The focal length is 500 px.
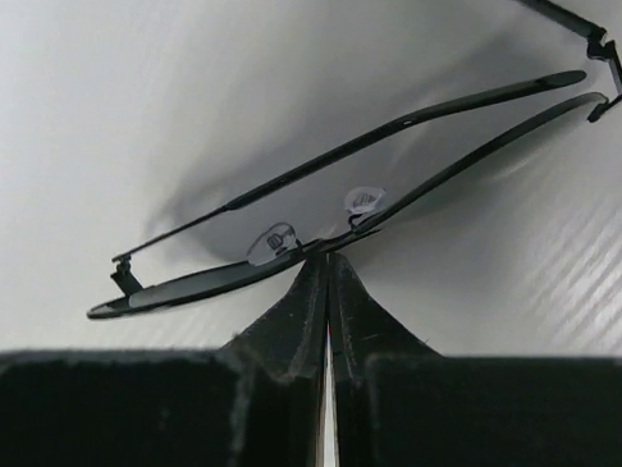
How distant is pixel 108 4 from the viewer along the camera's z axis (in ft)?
0.554

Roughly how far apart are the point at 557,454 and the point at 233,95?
5.78 inches

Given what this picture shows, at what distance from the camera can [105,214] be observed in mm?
188

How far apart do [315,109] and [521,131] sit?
0.194 ft

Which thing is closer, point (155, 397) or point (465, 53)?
point (155, 397)

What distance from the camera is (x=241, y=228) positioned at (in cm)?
16.8

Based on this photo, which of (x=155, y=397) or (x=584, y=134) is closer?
(x=155, y=397)

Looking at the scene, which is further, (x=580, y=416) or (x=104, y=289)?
(x=104, y=289)

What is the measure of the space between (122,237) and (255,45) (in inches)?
3.39

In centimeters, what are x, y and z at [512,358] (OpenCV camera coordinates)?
(1.4, 0.8, 3.4)

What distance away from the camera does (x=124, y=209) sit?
0.184 meters

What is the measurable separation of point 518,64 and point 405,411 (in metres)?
0.121

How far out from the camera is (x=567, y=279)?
13.4 cm

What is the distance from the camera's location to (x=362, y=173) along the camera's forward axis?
5.85 inches

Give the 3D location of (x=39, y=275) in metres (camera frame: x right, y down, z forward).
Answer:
(-0.110, 0.017, 0.208)

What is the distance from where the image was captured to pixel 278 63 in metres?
0.152

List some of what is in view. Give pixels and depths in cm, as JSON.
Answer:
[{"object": "sunglasses", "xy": [471, 159], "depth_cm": 13.7}]

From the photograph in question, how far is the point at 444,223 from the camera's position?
14.3cm
